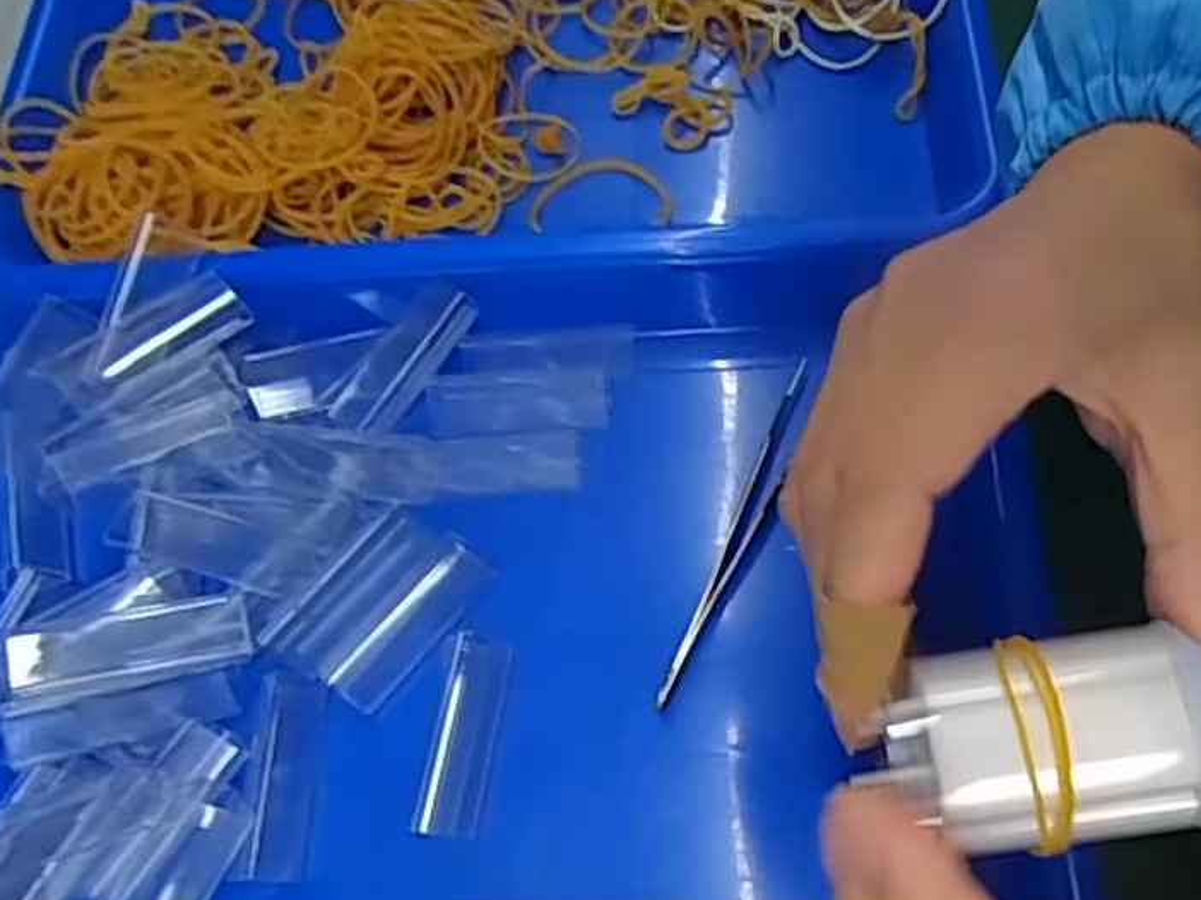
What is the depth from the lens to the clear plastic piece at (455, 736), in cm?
28.6
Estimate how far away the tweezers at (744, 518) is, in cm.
30.0
